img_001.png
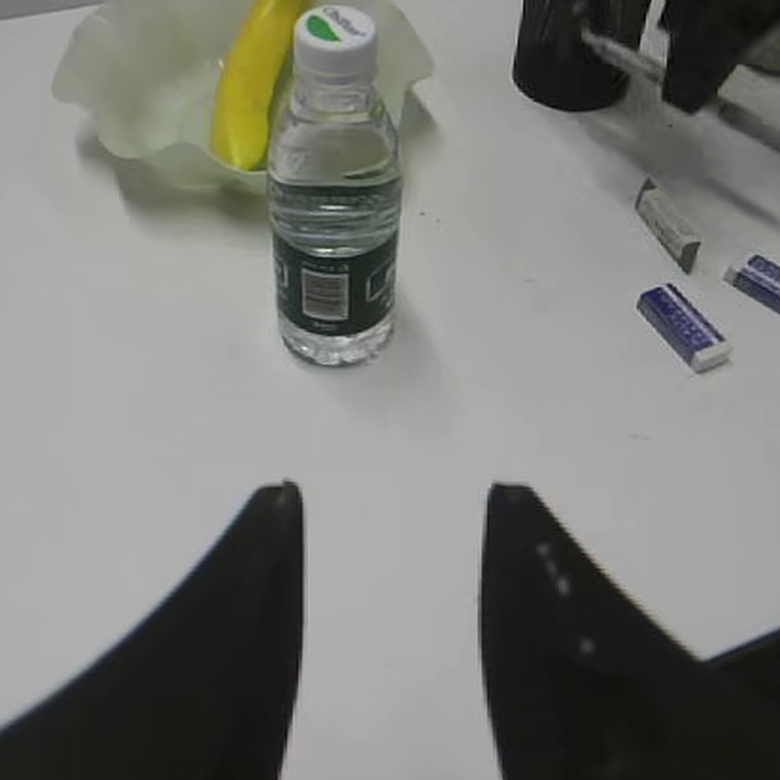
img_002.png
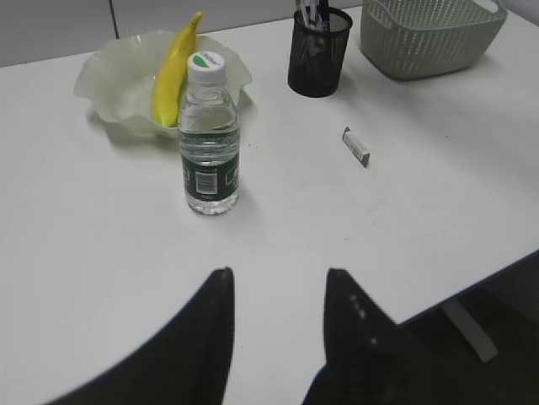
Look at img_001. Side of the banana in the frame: left.
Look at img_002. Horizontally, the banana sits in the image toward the left.
